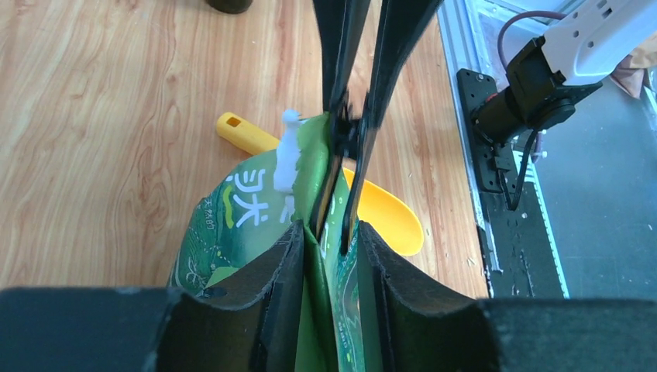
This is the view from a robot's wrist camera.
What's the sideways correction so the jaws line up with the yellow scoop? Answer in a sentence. My estimate is 5.0 cm right.
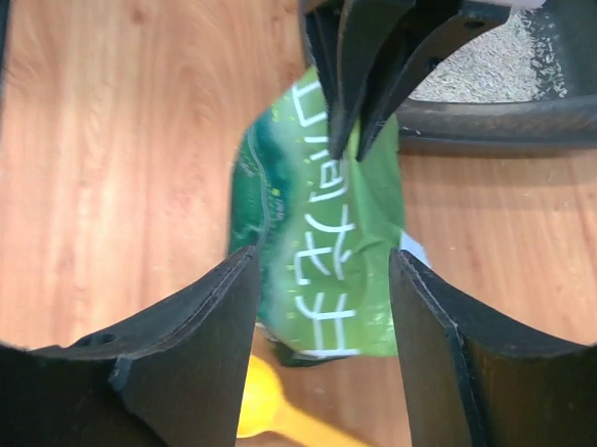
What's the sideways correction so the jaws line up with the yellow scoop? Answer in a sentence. My estimate is 3.7 cm left.
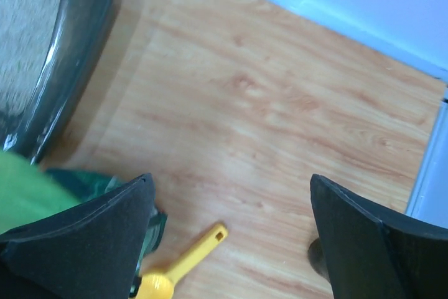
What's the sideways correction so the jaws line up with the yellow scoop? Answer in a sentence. My estimate is 10.3 cm left.
